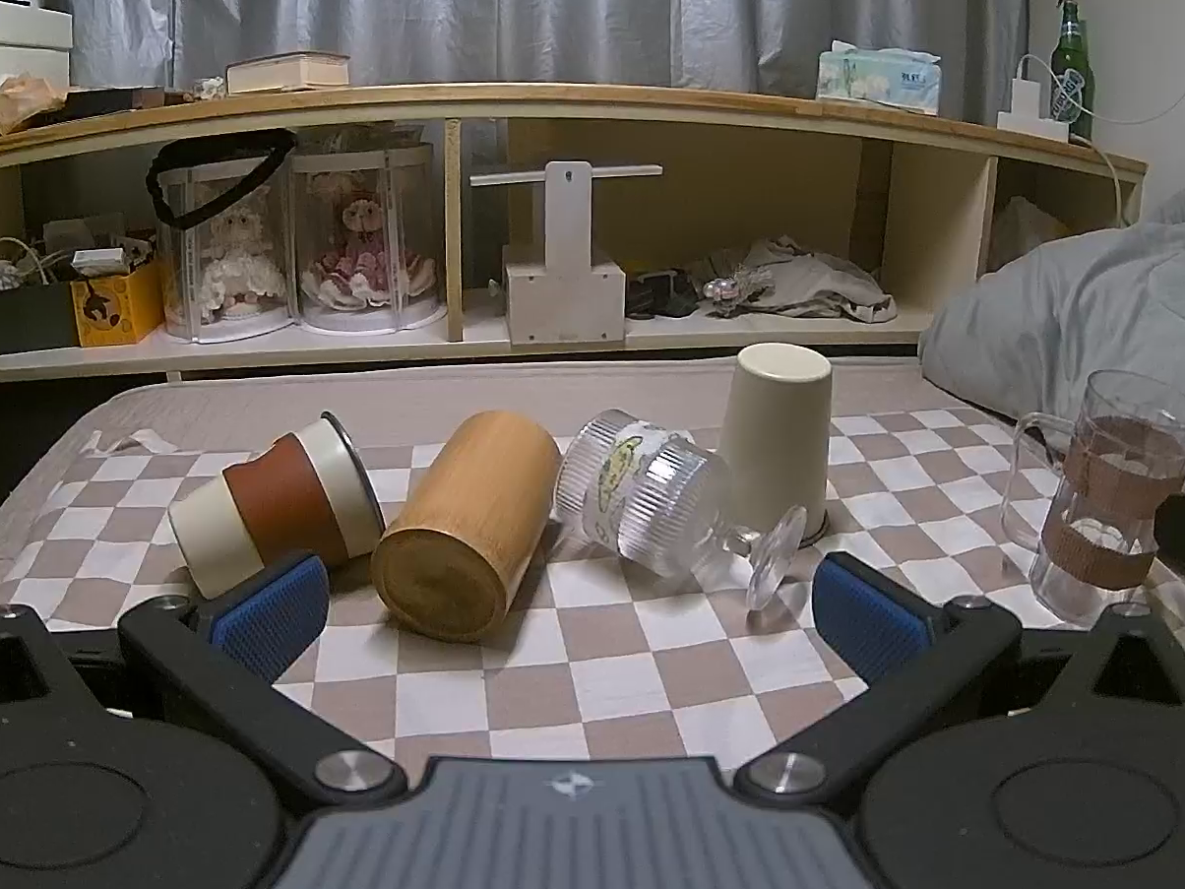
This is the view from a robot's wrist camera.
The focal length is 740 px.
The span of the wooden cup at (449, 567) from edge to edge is six centimetres.
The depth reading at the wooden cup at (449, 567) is thirty-two centimetres.
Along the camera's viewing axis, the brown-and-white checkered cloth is thirty-three centimetres out.
